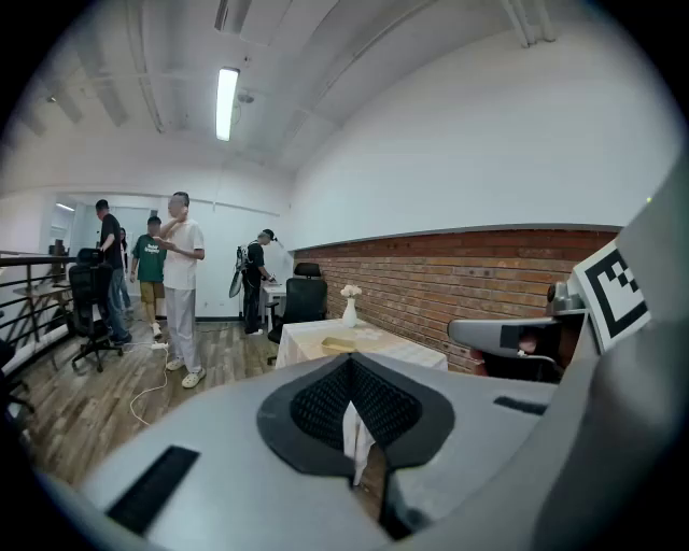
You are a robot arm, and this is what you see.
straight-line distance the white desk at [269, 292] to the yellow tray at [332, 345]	1763 millimetres
